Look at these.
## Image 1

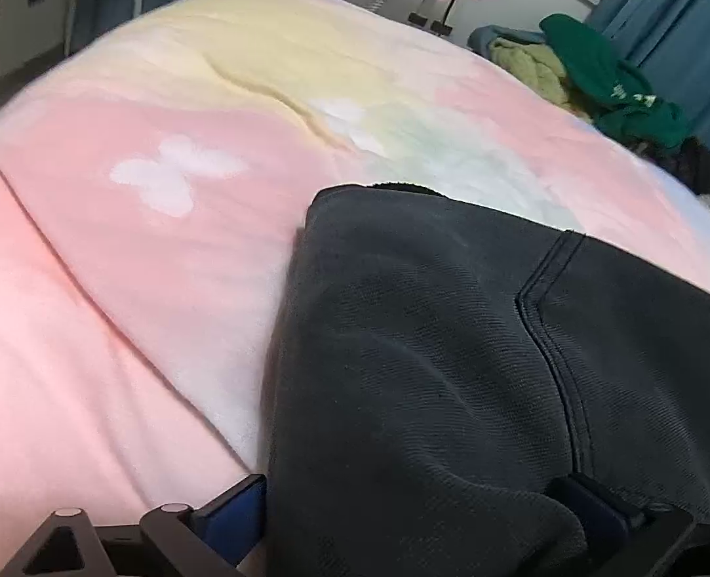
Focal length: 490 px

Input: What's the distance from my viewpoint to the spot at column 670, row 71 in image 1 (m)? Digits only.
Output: 1.47
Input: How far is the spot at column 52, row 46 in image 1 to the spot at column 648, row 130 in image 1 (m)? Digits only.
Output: 2.24
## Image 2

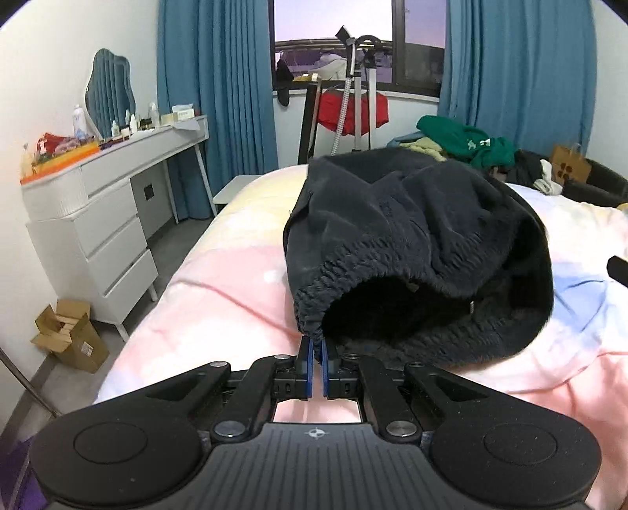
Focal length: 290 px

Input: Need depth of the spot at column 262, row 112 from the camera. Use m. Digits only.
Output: 1.70
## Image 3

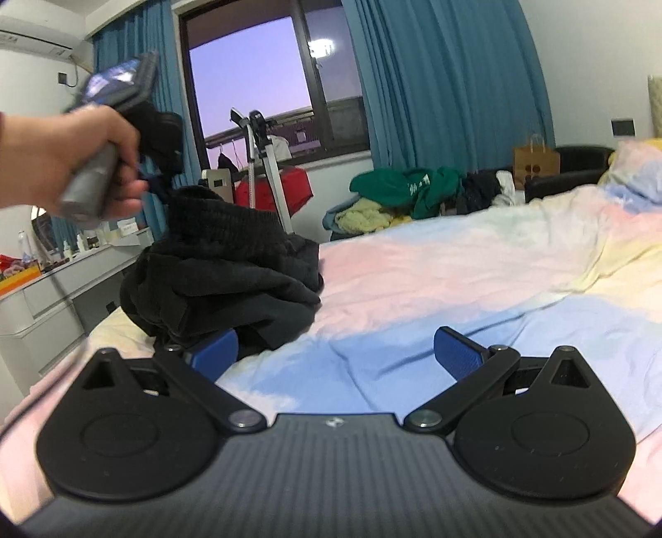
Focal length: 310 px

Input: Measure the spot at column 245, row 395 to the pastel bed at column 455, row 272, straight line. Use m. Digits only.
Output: 0.38
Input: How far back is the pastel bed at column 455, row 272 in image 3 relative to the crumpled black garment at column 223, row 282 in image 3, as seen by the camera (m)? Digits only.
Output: 0.14
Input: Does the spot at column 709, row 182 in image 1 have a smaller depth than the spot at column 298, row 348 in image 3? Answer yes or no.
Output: No
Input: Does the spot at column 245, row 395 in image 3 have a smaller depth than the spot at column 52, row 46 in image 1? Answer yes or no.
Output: Yes
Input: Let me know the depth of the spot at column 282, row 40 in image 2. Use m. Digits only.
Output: 1.62
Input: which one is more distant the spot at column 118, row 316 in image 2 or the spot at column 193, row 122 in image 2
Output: spot at column 193, row 122 in image 2
